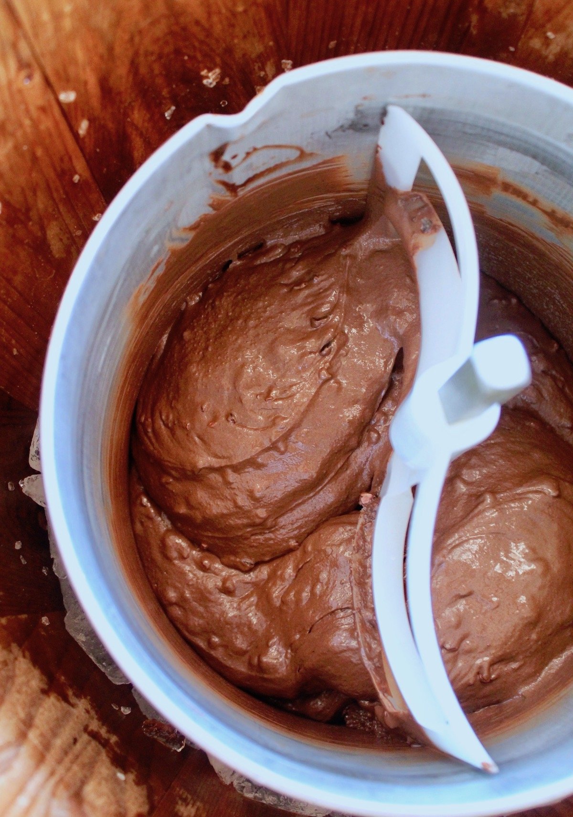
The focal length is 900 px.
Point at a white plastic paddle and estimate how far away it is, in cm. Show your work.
Pixel: (436, 439)
Endpoints: (426, 733), (431, 140)
Size in pixels = sqrt((431 - 426)^2 + (733 - 140)^2) = 593 px
Real size ≈ 13.5 cm
Depth = focal length * real size / size in pixels = 900 * 13.5 / 593 = 20.5 cm
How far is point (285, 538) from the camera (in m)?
0.265
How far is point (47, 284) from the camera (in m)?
0.245
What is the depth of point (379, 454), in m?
0.265
